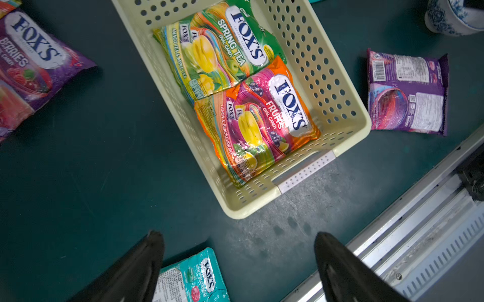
Q: How far laterally do the gripper fingers have to travel to be aligned with the teal packet at (190, 281) (meters)? No need to be exact. Positive means right.
A: -0.07
Q: With respect to the gripper, is the pale yellow-green basket at (323, 84) located on the left or on the right?
A: right
Q: In the wrist cam view, is the teal packet at (190, 281) up or down from where the gripper points, and by how much (meters)? No need to be exact. Count up as positive.
A: -0.17
